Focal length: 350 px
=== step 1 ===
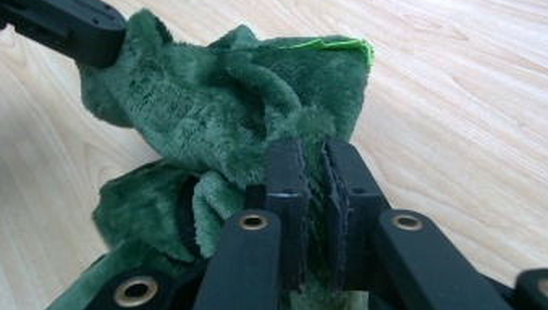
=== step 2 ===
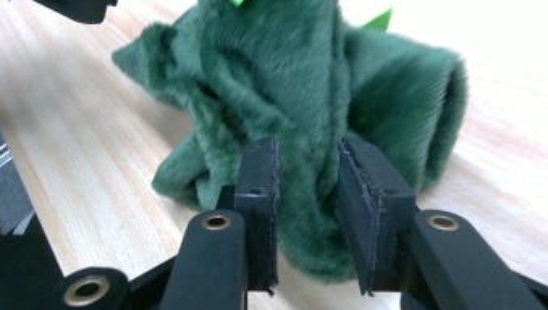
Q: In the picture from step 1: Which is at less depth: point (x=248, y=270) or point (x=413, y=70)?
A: That's point (x=248, y=270).
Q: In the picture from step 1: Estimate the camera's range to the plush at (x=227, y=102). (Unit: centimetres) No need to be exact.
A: Somewhere near 14 centimeters.
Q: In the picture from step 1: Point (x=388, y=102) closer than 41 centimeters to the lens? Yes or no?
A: Yes.
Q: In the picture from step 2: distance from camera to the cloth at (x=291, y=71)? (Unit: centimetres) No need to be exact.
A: It's 13 centimeters away.
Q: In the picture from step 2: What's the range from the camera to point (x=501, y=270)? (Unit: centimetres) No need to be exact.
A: Looks like 6 centimeters.
